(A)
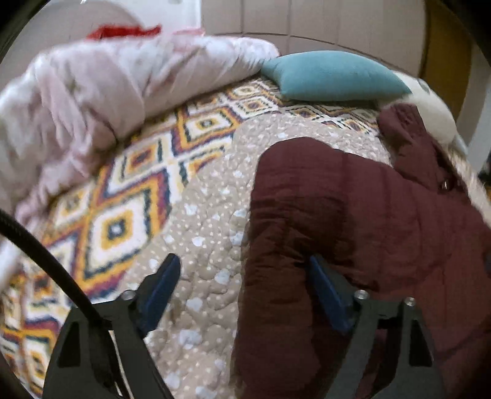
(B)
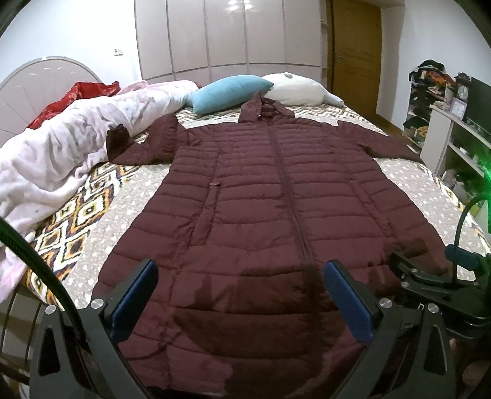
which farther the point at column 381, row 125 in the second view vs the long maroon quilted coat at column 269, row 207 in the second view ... point at column 381, row 125 in the second view
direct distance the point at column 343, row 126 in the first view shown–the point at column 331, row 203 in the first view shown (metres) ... 0.326
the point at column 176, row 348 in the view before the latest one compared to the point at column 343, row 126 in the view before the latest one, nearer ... point at column 176, row 348 in the view before the latest one
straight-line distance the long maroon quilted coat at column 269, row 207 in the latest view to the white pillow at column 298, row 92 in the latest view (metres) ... 0.855
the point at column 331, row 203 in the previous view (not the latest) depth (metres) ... 0.107
